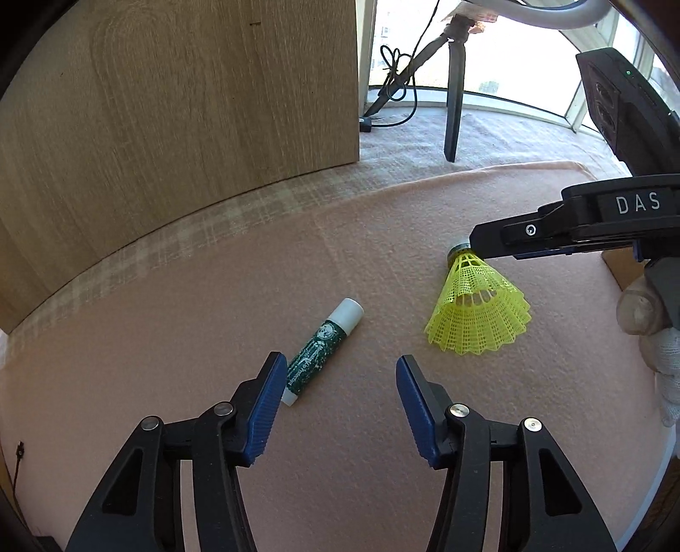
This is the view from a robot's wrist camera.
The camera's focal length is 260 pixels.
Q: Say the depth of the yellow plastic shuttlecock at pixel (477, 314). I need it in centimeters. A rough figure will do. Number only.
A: 16
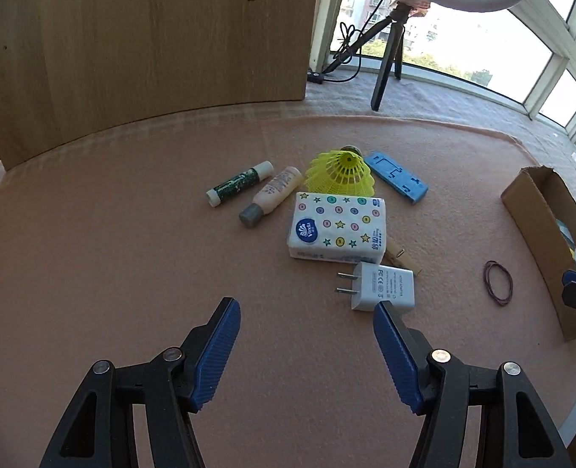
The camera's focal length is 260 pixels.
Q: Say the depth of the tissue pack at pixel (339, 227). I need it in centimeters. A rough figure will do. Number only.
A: 20
